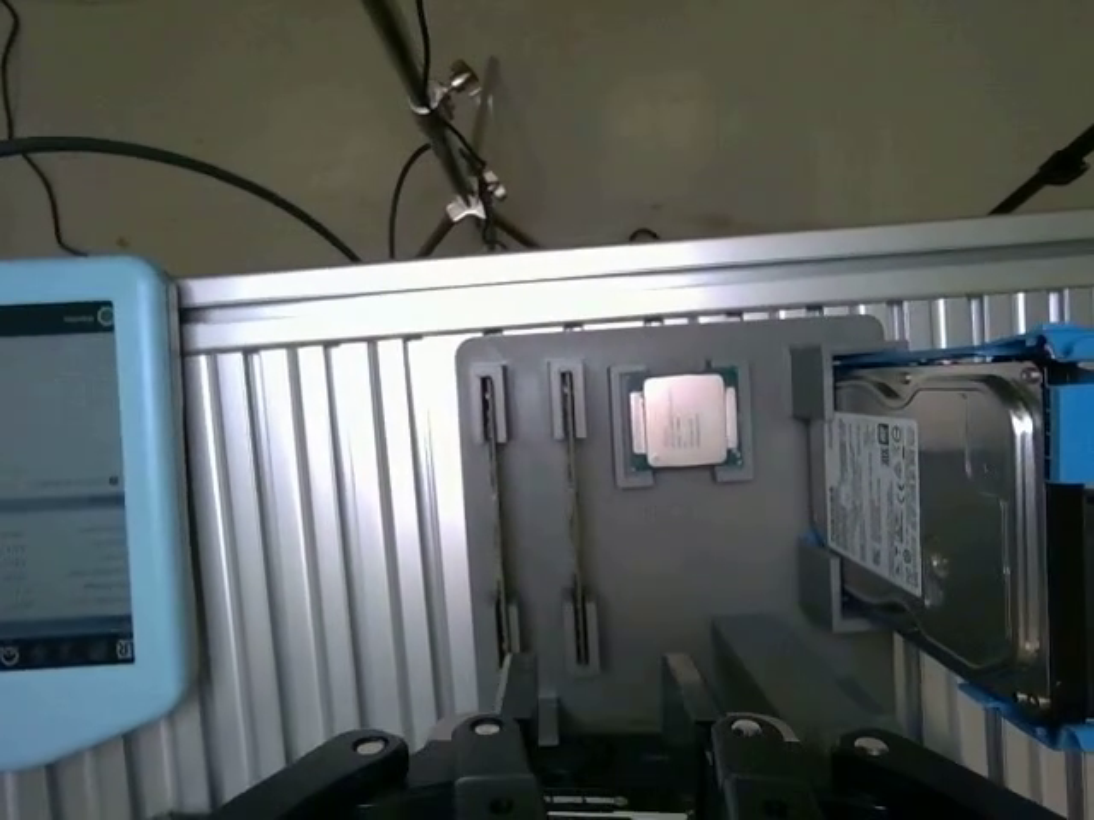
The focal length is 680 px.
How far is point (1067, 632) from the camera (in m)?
0.178
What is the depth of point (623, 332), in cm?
32.4
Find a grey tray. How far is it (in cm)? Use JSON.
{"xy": [684, 566], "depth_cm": 32.8}
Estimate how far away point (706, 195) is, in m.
1.183
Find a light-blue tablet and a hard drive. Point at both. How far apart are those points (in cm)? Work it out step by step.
Light-blue tablet: at (77, 496), depth ≈ 30.2 cm
Hard drive: at (949, 532), depth ≈ 21.2 cm
Difference across the image ≈ 34.1 cm
Depth difference = 30.2 − 21.2 = 9.0 cm
Distance = √(difference across the image² + depth difference²) = √(34.1² + 9.0²) = 35.3 cm
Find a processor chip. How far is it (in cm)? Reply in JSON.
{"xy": [684, 419], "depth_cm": 31.1}
